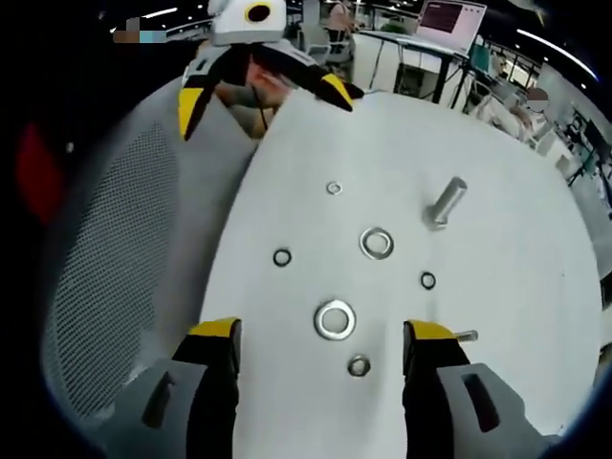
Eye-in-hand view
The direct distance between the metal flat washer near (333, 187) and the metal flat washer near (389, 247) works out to 9 centimeters.
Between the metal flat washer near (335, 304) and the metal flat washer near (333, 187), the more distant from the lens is the metal flat washer near (333, 187).
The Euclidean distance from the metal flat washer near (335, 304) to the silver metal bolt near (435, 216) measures 14 centimeters.
